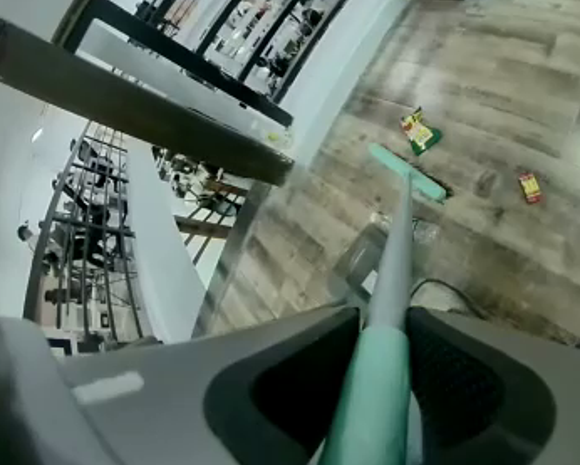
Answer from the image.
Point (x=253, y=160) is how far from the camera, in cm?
107.3 centimetres

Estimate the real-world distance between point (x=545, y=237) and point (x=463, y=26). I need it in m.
0.875 metres

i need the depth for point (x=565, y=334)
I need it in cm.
38.3 centimetres

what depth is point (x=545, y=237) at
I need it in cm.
43.8 centimetres

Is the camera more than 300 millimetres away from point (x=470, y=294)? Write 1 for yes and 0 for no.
1

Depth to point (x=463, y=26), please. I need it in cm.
62.5 centimetres

